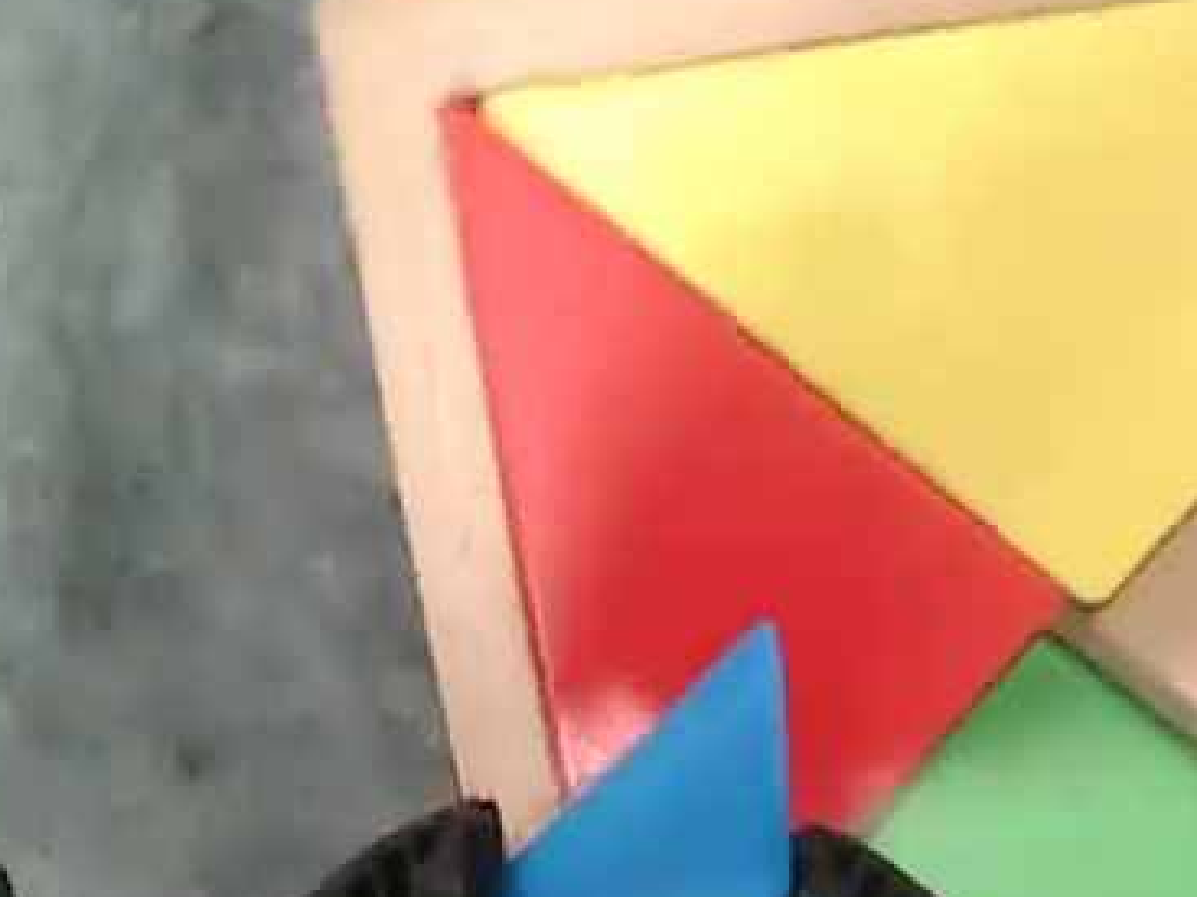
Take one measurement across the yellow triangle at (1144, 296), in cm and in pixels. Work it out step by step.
Real span ≈ 4.3 cm
Edge pixels: (1105, 10), (1175, 521)
Span in pixels = √((1175 − 1105)² + (521 − 10)²) = 516 px
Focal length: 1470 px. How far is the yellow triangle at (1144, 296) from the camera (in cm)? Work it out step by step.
Distance = focal length × real span / span in pixels = 1470 × 4.3 / 516 = 12.2 cm
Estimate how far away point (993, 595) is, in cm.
13.4
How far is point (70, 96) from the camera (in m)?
0.146
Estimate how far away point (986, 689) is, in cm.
13.7
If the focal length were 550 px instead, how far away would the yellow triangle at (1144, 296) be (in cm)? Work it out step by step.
Distance = focal length × real span / span in pixels = 550 × 4.3 / 516 = 4.6 cm
